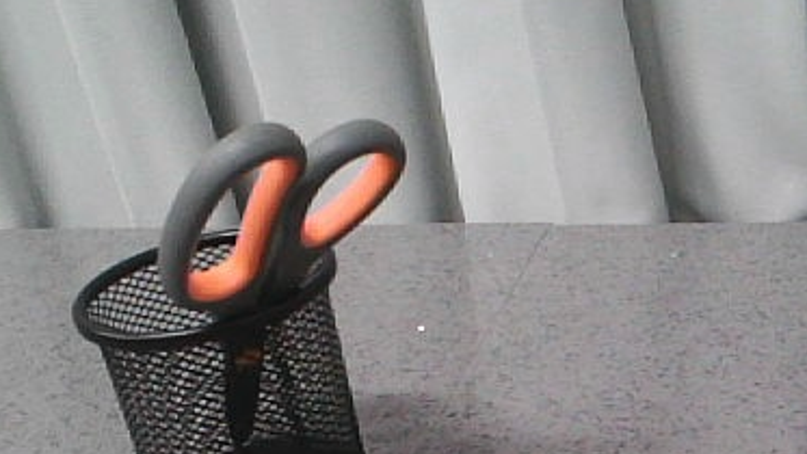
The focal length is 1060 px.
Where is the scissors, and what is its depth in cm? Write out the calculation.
Position in the image: (284, 238)
Opposite edges: (176, 301), (344, 124)
Size in pixels = sqrt((344 - 176)**2 + (301 - 124)**2) = 244 px
Physical size ~ 7.2 cm
Distance = focal length * physical size / size in pixels = 1060 * 7.2 / 244 = 31.3 cm
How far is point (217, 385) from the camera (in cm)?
34.5
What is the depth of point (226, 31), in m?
0.678
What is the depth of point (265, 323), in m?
0.342
